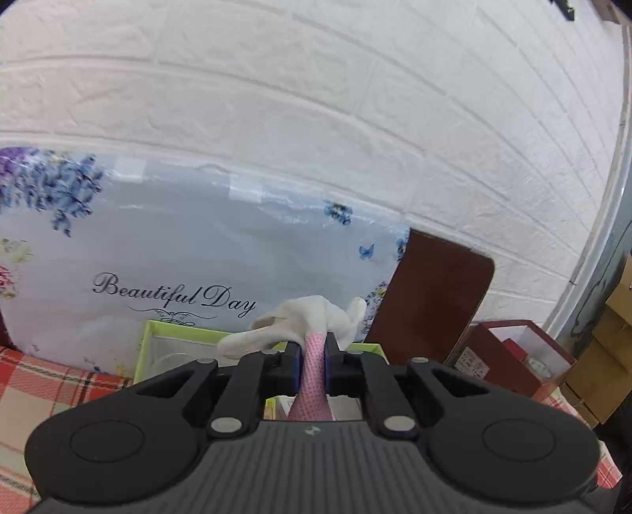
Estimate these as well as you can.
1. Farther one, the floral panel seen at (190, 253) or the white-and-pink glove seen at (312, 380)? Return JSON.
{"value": "floral panel"}
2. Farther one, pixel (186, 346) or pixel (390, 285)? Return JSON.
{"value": "pixel (390, 285)"}
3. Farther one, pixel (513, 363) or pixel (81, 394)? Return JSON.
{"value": "pixel (513, 363)"}
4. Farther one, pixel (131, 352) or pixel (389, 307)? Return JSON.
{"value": "pixel (389, 307)"}
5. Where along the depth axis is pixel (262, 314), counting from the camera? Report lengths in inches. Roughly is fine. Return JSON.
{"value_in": 12}
